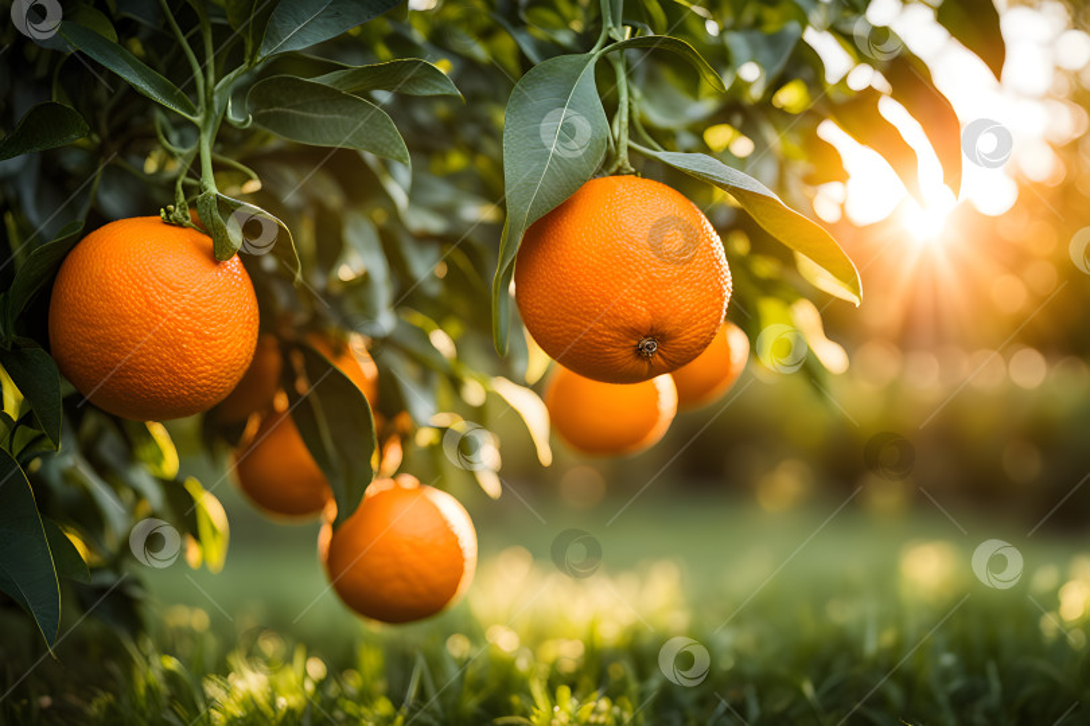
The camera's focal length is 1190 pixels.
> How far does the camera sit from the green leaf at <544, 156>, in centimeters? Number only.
40.9
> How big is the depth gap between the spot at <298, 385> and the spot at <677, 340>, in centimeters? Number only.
11.2
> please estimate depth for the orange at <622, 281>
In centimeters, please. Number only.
42.4
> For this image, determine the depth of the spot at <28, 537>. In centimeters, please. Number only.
42.4
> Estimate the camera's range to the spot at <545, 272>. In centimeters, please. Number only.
43.2
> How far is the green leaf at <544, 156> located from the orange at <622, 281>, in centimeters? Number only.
5.3
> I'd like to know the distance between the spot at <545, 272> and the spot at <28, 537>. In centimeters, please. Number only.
20.8
